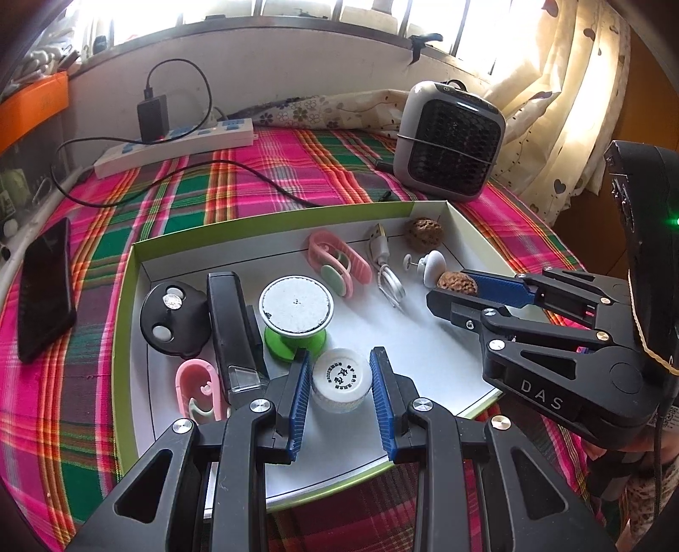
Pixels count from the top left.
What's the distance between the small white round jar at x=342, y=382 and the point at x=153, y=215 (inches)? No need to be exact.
About 9 inches apart.

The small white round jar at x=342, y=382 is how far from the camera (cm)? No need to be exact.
The depth is 11 centimetres.

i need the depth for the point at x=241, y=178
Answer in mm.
242 millimetres.

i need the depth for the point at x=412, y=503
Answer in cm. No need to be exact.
I'd say 9 centimetres.

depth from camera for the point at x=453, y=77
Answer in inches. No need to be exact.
Its depth is about 16 inches.

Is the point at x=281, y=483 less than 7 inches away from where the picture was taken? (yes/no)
Yes

